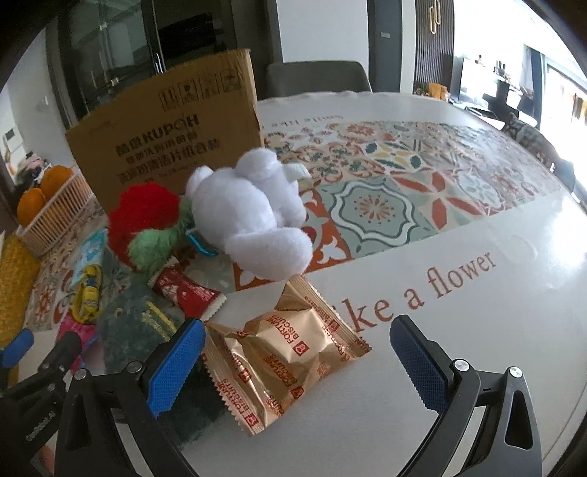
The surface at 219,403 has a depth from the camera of 3.9 in.
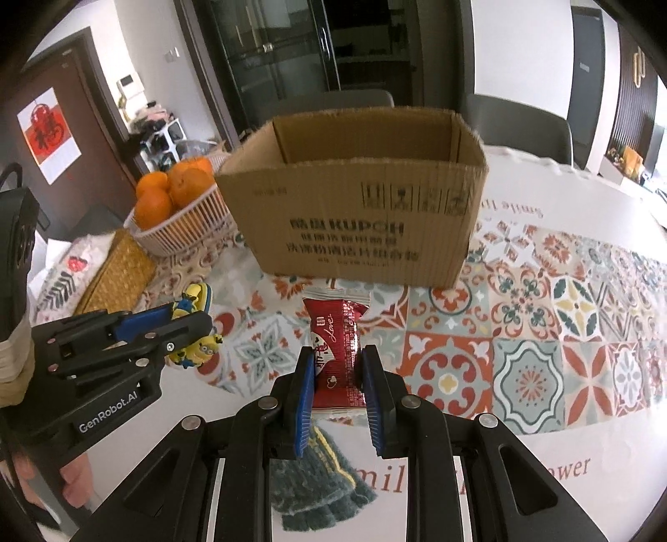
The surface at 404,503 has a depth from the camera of 6.0 in.
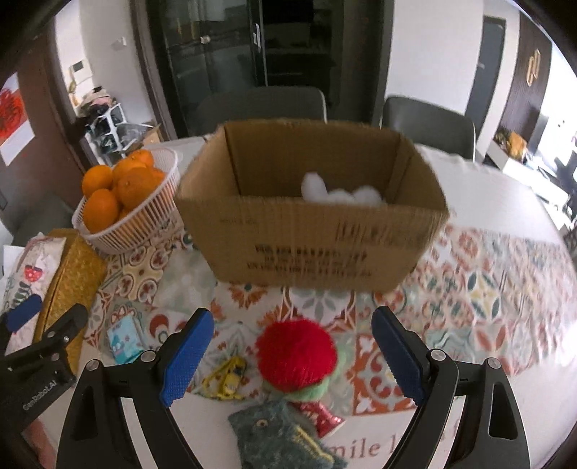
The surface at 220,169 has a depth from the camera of 10.0 in.
